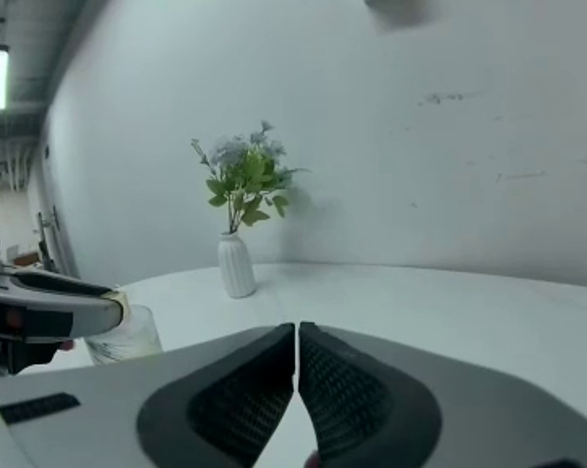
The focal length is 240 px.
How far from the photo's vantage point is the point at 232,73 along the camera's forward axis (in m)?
0.530

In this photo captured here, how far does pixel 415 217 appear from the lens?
42.0 centimetres

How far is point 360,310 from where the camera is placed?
359 millimetres

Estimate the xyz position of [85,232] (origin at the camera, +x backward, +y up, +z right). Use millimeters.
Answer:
(-1669, -34, -1695)

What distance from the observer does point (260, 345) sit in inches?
3.87

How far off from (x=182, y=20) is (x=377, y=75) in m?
0.670

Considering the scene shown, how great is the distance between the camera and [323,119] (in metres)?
0.453

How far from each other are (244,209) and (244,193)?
4.4cm

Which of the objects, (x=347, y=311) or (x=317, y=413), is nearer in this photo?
(x=317, y=413)

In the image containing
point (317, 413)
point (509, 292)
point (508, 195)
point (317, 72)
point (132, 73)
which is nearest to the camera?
point (317, 413)

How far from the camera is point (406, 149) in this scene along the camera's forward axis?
0.393 meters

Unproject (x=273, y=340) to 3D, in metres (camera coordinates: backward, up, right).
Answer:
(-0.102, -0.046, -0.009)

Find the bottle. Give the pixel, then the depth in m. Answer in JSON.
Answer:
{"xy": [114, 334], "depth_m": 0.170}

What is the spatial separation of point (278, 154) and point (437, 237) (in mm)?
328

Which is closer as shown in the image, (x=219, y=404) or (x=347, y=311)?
(x=219, y=404)

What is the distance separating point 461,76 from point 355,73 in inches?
7.47

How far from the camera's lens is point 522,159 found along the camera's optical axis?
29.4cm

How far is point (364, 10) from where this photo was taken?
33.9 centimetres
